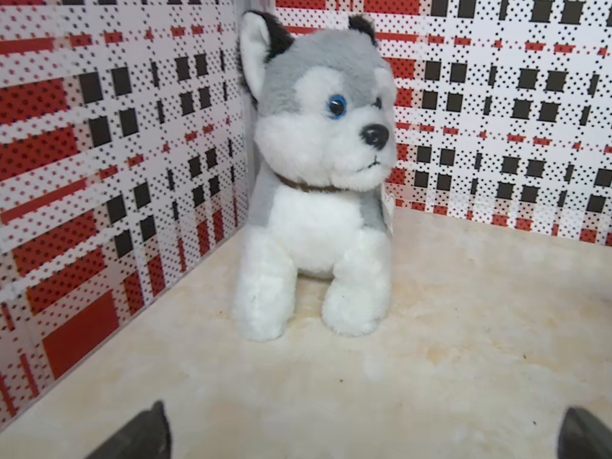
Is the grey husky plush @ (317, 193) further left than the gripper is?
yep
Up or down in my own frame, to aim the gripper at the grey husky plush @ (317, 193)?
down
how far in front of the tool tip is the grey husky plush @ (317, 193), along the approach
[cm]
about 20.2 cm
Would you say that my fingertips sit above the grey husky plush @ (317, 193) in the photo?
nope
